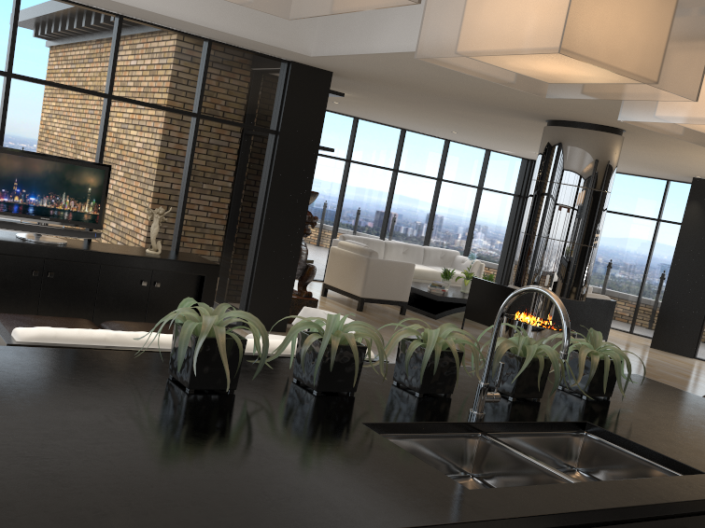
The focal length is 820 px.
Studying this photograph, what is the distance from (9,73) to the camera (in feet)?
22.4

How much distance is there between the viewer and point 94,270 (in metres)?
6.86

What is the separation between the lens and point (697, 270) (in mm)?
12937

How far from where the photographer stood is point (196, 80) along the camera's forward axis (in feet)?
25.6

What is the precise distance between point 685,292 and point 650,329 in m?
1.67

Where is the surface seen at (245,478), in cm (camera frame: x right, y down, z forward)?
(-21, 42, 158)

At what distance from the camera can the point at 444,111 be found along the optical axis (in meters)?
10.3

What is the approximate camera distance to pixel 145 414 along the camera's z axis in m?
1.84

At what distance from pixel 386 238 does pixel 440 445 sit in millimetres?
12093

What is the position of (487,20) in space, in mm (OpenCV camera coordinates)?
(343, -616, 2147)

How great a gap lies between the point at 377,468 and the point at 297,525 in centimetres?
41

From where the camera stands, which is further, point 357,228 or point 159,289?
point 357,228

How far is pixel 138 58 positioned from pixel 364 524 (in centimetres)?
671

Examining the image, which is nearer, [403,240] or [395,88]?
[395,88]

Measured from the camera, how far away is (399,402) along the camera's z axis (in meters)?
2.40

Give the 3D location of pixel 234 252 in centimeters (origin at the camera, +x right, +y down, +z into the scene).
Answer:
(-120, -12, 834)

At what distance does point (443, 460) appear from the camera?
7.55 ft

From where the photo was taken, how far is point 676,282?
13100 millimetres

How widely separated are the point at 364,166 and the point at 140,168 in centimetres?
658

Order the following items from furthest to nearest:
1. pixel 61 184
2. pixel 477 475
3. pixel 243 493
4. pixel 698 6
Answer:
pixel 61 184
pixel 477 475
pixel 698 6
pixel 243 493

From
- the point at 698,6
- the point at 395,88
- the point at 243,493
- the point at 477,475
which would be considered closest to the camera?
the point at 243,493

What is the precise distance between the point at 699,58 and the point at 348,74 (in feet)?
21.1

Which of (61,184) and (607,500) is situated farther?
(61,184)
